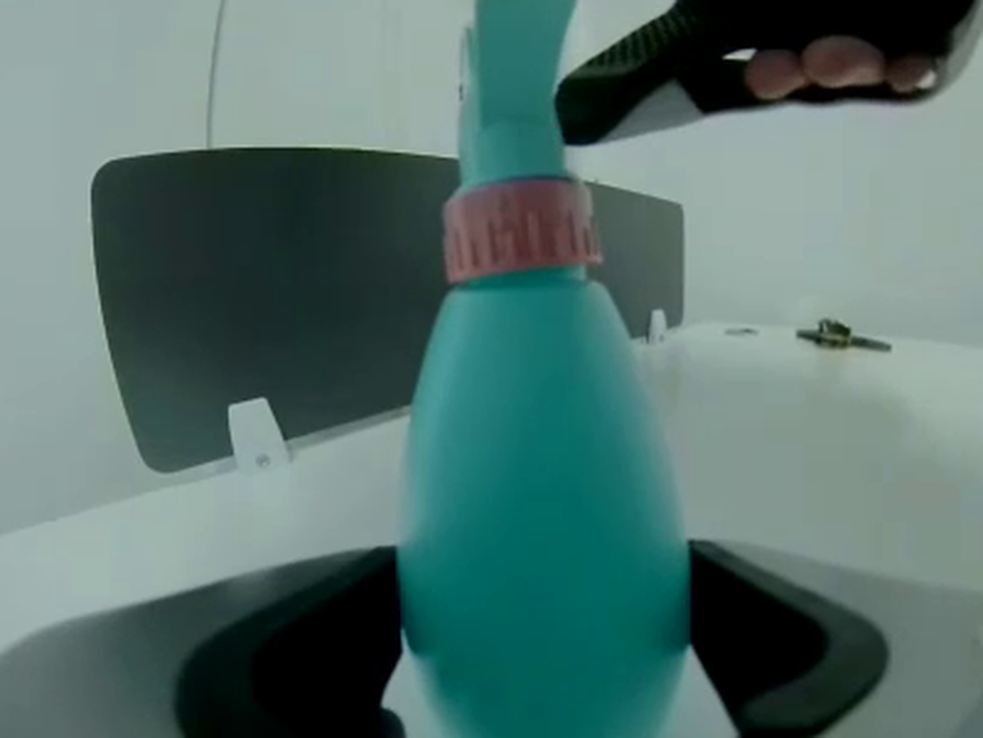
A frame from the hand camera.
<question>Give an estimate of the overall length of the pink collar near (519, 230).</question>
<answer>0.032 m</answer>
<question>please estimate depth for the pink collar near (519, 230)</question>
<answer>0.070 m</answer>
